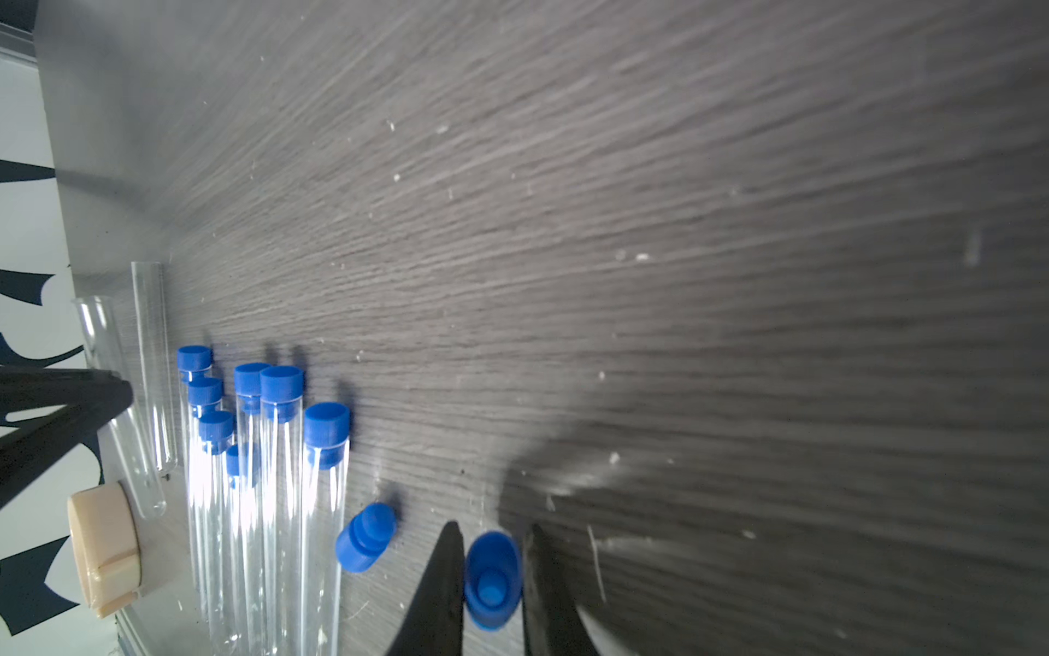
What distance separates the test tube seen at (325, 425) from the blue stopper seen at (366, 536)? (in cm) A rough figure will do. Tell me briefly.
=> Roughly 4cm.
